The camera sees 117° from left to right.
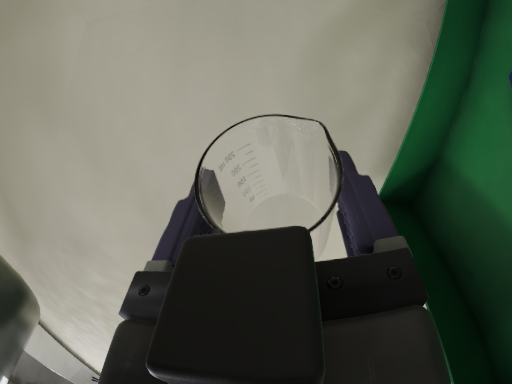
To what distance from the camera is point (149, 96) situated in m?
0.26

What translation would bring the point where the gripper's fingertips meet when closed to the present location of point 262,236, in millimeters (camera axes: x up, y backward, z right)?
(-18, 103, -10)

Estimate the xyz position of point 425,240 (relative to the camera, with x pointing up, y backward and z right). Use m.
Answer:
(-0.048, -0.208, 0.169)

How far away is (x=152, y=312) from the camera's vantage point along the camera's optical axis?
0.07m

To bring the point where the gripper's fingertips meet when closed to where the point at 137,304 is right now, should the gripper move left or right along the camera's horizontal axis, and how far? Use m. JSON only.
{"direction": "left", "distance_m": 0.050}

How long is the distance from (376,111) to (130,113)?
0.29 m

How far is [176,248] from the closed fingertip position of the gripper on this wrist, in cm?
7.8

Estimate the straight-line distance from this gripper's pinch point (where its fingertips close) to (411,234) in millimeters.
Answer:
160

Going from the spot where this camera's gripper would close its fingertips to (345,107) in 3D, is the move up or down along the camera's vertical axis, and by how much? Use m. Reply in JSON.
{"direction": "up", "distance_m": 0.084}

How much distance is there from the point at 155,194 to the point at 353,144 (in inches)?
10.68

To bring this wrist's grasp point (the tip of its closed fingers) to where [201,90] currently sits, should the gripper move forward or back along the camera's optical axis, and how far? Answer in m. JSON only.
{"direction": "forward", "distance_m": 0.096}

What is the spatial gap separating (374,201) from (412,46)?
226 mm

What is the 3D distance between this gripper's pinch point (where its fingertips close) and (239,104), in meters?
0.14

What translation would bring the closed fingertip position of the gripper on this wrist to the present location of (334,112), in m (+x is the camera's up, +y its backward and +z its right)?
(0.079, -0.100, 0.075)

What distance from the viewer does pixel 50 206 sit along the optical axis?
37.5 centimetres

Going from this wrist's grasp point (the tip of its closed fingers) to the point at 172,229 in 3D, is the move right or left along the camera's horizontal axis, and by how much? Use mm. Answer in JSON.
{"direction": "left", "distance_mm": 51}

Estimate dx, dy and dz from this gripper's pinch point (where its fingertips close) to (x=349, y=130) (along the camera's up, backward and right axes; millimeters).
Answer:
(62, -109, 95)

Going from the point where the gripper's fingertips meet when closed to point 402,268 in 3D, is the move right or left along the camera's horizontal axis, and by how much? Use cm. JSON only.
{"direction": "right", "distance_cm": 3.1}

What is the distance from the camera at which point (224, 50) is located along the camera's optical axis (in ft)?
0.75

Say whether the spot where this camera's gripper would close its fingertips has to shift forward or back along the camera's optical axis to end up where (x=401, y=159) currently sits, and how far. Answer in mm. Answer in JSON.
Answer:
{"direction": "forward", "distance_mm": 72}
